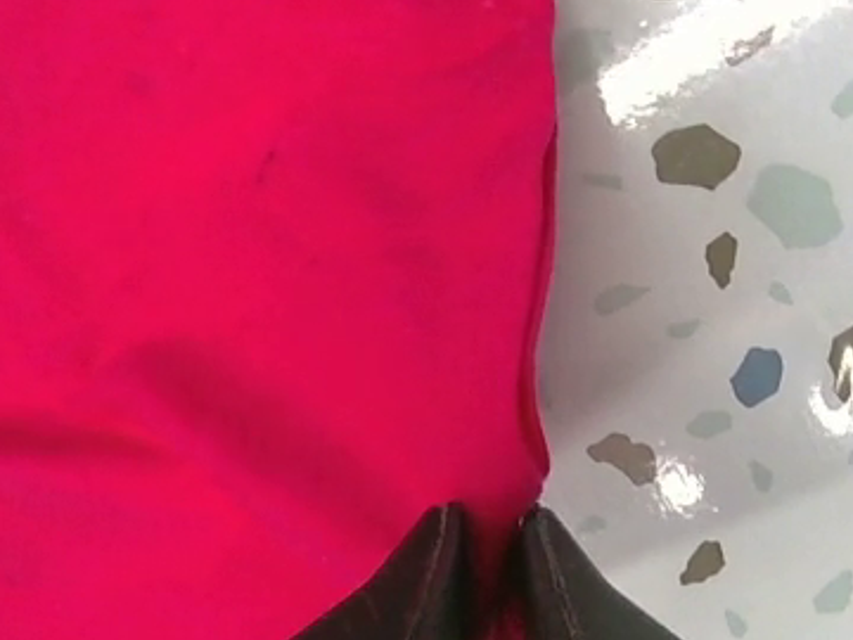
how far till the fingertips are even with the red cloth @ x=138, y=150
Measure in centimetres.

14.6 centimetres in the pointing direction.

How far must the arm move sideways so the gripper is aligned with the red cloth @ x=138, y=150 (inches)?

Just about 4.0 inches to the left.

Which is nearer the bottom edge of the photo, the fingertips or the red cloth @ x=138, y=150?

The fingertips are closer to the bottom edge than the red cloth @ x=138, y=150.

